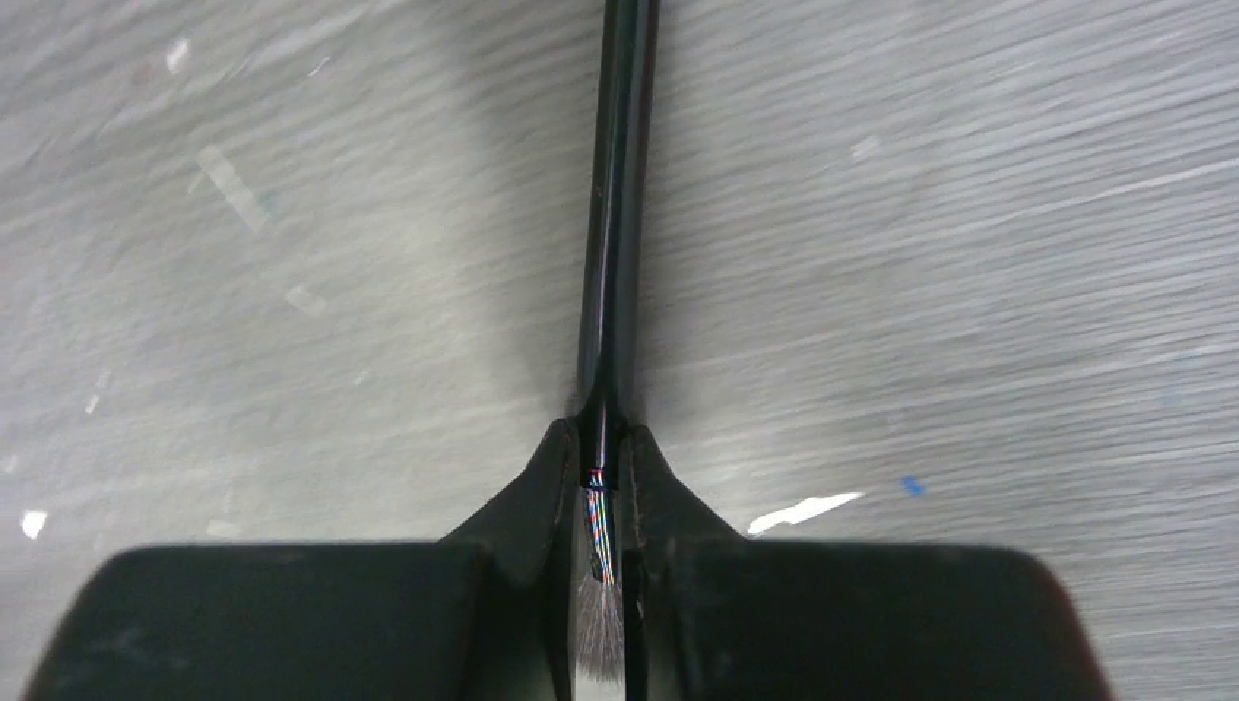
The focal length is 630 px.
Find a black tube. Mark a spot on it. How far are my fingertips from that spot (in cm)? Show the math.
Where the fingertips would meet: at (598, 435), depth ~ 14.9 cm
Black tube: at (612, 351), depth ~ 13.4 cm
Ahead = object depth - fingertip depth = 13.4 - 14.9 = -1.5 cm
Right of the fingertips ~ 0.3 cm
Down from the fingertips ~ -2.0 cm
Total distance = sqrt(ahead**2 + right**2 + down**2) = sqrt((-1.5)**2 + 0.3**2 + (-2.0)**2) = 2.5 cm
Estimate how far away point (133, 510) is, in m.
0.189
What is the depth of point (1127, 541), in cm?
15.7
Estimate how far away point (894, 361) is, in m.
0.135
